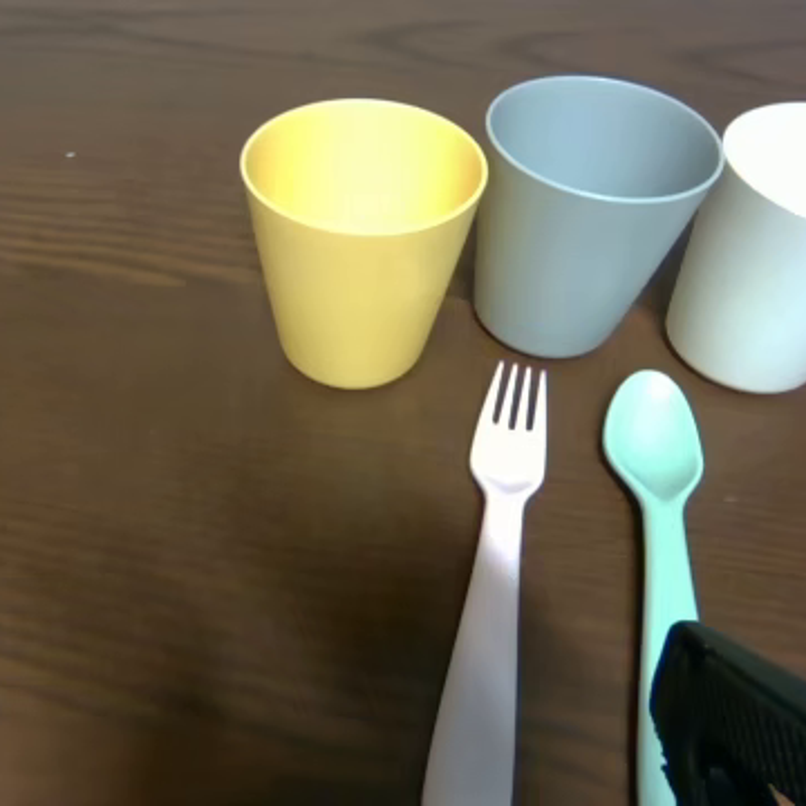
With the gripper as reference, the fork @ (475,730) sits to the right.
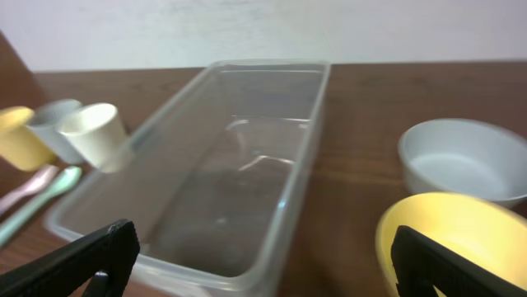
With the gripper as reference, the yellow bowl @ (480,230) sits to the right.
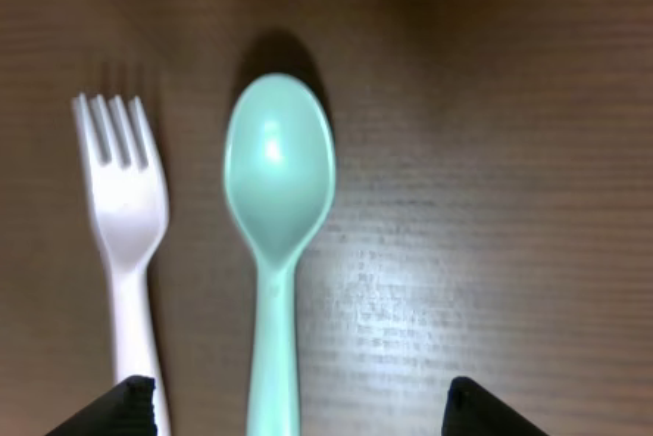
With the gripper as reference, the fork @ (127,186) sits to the left.
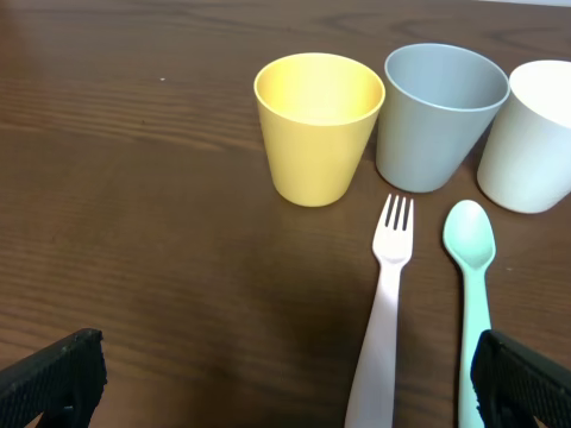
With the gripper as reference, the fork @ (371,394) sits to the right.
